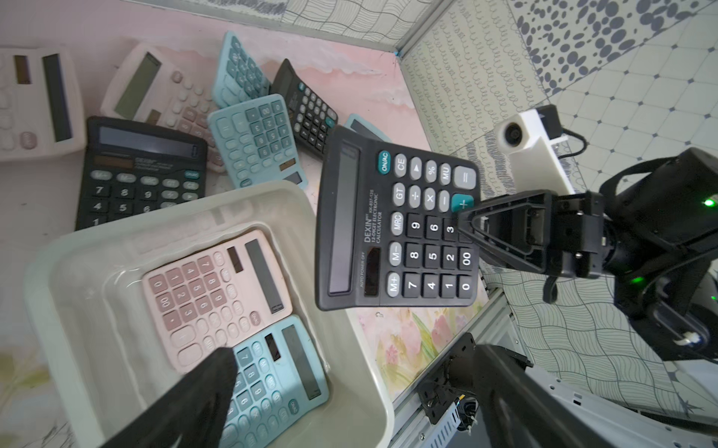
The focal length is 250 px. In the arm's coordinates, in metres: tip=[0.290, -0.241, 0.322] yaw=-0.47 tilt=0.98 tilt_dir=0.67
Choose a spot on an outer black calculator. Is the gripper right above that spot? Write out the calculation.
Outer black calculator: at (312, 117)
Where the gripper would land: (236, 338)
Offset right in the image ≈ 0.072 m
Offset up in the image ≈ 0.355 m
Image right, in the arm's axes = (cos(yaw), sin(yaw)) = (cos(-0.47), sin(-0.47)) = (0.892, -0.453)
Image up, in the arm's axes = (-sin(yaw), cos(yaw)) = (0.453, 0.892)
Move = offset right × image right + offset up × image up = 0.072 × (0.892, -0.453) + 0.355 × (0.453, 0.892) = (0.225, 0.284) m
New position = tip + move = (0.290, -0.241) + (0.225, 0.284) = (0.515, 0.043) m
Distance to move = √(0.225² + 0.284²) = 0.362 m
Lined up (within 0.02 m)? 0.362 ≥ 0.02, so no
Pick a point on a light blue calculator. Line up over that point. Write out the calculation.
Light blue calculator: at (280, 385)
Where the gripper would land: (236, 338)
Offset right in the image ≈ 0.062 m
Offset up in the image ≈ -0.053 m
Image right, in the arm's axes = (cos(yaw), sin(yaw)) = (cos(-0.47), sin(-0.47)) = (0.892, -0.453)
Image up, in the arm's axes = (-sin(yaw), cos(yaw)) = (0.453, 0.892)
Move = offset right × image right + offset up × image up = 0.062 × (0.892, -0.453) + (-0.053) × (0.453, 0.892) = (0.031, -0.075) m
New position = tip + move = (0.290, -0.241) + (0.031, -0.075) = (0.321, -0.316) m
Distance to move = √(0.031² + (-0.075)²) = 0.081 m
Lined up before moving (within 0.02 m)? 0.081 ≥ 0.02, so no
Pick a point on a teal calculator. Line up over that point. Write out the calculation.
Teal calculator: at (240, 80)
Where the gripper would land: (236, 338)
Offset right in the image ≈ -0.056 m
Offset up in the image ≈ 0.323 m
Image right, in the arm's axes = (cos(yaw), sin(yaw)) = (cos(-0.47), sin(-0.47)) = (0.892, -0.453)
Image up, in the arm's axes = (-sin(yaw), cos(yaw)) = (0.453, 0.892)
Move = offset right × image right + offset up × image up = -0.056 × (0.892, -0.453) + 0.323 × (0.453, 0.892) = (0.096, 0.313) m
New position = tip + move = (0.290, -0.241) + (0.096, 0.313) = (0.386, 0.072) m
Distance to move = √(0.096² + 0.313²) = 0.327 m
Lined up before moving (within 0.02 m)? 0.327 ≥ 0.02, so no
